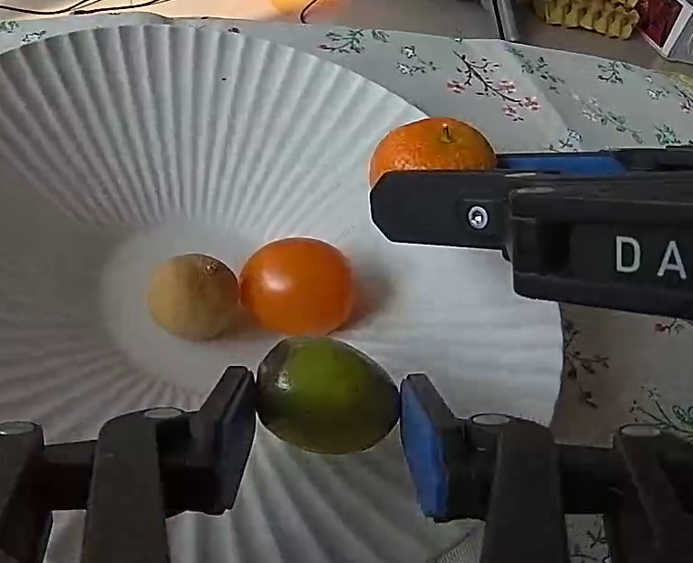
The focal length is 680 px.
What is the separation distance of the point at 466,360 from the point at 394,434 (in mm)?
34

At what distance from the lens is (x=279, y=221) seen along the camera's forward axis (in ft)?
0.753

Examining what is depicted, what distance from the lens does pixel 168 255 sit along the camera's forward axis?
21.0 cm

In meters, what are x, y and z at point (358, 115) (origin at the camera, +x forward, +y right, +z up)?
(0.245, 0.004, 0.061)

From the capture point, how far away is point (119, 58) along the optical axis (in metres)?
0.221

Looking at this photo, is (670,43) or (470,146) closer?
(470,146)

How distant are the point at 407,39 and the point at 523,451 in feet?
0.988

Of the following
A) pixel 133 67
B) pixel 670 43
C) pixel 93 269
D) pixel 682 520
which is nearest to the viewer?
pixel 682 520

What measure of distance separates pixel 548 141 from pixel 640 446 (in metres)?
0.262

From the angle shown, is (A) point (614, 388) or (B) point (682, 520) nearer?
(B) point (682, 520)

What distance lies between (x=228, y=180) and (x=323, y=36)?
13.5 centimetres

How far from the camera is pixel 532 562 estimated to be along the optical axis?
6.7cm

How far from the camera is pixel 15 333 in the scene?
16.2 centimetres

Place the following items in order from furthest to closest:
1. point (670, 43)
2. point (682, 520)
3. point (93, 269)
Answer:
point (670, 43)
point (93, 269)
point (682, 520)

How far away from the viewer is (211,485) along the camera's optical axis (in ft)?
0.326

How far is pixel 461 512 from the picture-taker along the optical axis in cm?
10.0

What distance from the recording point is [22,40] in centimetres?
26.6

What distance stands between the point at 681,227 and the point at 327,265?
4.56 inches

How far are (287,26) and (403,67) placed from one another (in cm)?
6.2

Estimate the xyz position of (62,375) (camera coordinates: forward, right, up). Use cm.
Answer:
(16.3, -7.2, -2.5)

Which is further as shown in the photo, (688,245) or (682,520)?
(688,245)

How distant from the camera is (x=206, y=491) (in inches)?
3.91

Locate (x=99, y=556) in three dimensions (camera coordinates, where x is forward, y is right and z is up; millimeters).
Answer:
(66, -26, -30)
